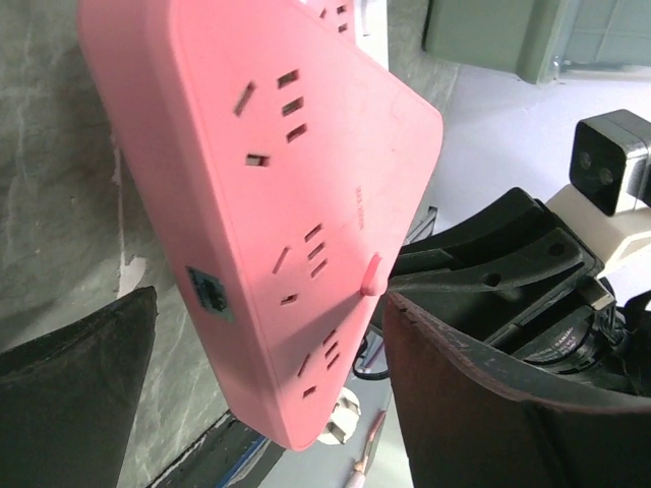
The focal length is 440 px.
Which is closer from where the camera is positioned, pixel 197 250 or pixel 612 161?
pixel 197 250

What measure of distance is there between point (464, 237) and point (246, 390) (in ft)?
0.550

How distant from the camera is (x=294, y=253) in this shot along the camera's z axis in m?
0.109

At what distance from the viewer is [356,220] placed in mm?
132

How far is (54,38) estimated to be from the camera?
0.118 metres

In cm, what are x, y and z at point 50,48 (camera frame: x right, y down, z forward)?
(-7.8, -5.6, 11.8)

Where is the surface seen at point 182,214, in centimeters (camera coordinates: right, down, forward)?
(-3.0, -0.6, 9.0)

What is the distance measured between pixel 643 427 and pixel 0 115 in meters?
0.146

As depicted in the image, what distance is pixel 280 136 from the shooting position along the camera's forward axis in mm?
92

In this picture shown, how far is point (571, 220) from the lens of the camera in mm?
248

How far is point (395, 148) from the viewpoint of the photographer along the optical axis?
14.0 cm

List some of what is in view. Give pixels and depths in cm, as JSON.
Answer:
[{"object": "pink block", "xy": [263, 174], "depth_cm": 9.2}]

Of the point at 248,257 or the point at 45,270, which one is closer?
the point at 248,257

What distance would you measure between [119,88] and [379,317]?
187mm

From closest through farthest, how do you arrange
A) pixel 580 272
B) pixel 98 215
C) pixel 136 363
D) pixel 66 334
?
1. pixel 66 334
2. pixel 136 363
3. pixel 98 215
4. pixel 580 272

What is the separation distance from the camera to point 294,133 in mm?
96

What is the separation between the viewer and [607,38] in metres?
0.378

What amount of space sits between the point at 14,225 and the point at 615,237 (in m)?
0.260
